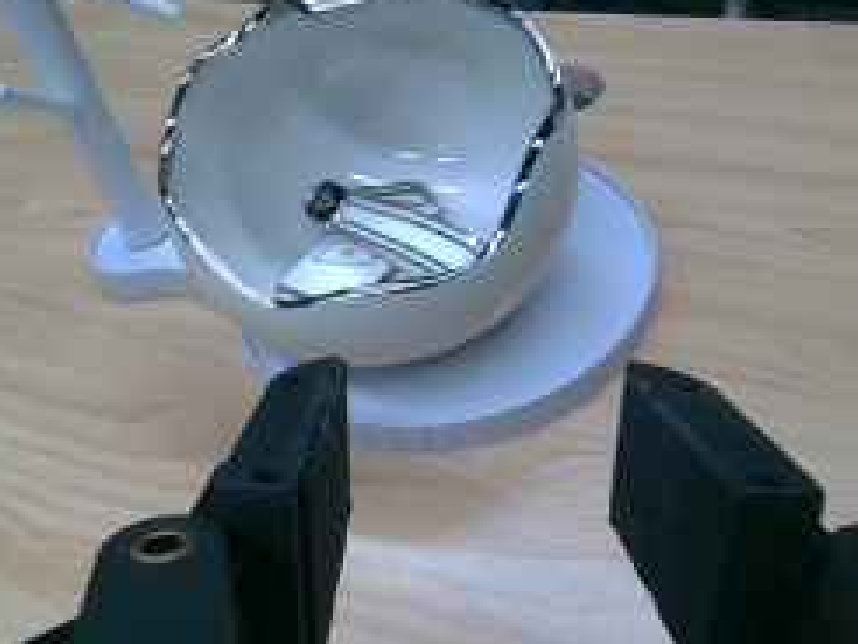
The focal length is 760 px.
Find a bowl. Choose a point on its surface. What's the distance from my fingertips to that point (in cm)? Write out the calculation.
Where the fingertips would meet: at (482, 439), depth ≈ 11.2 cm
Bowl: at (369, 173), depth ≈ 30.3 cm
Ahead = object depth - fingertip depth = 30.3 - 11.2 = 19.1 cm
Right of the fingertips ≈ -3.0 cm
Down from the fingertips ≈ -9.5 cm
Straight-line distance = √(ahead² + right² + down²) = √(19.1² + (-3.0)² + (-9.5)²) = 21.5 cm
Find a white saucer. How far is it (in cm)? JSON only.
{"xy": [453, 404], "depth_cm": 25.8}
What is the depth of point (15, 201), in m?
0.425
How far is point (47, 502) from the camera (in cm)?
28.1
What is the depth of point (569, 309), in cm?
27.8
